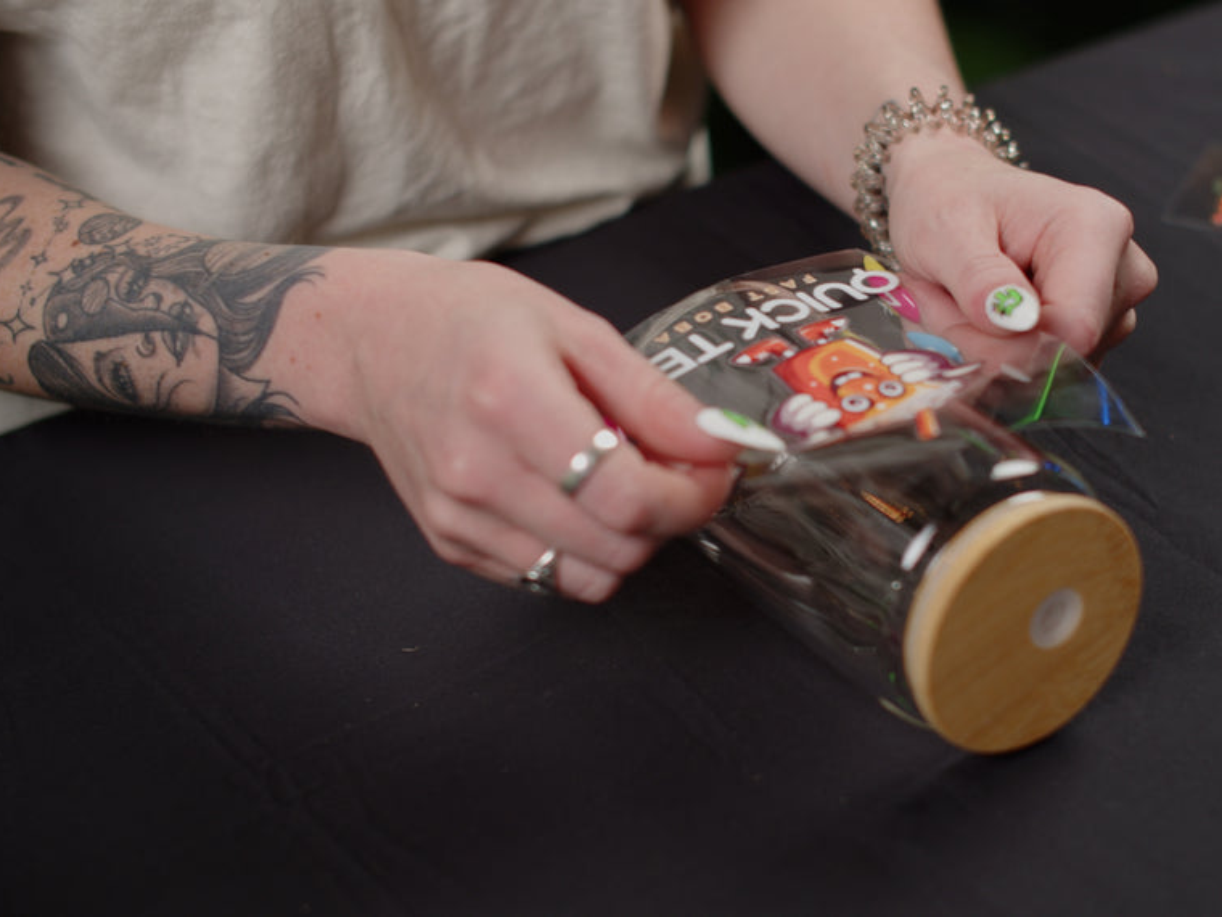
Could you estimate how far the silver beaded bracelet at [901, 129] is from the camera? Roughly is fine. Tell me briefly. Looks like 0.53 metres.
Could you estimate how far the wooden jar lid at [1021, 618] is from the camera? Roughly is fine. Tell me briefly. Looks like 0.39 metres.
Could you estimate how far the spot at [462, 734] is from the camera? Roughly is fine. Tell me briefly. Looks like 0.42 metres.
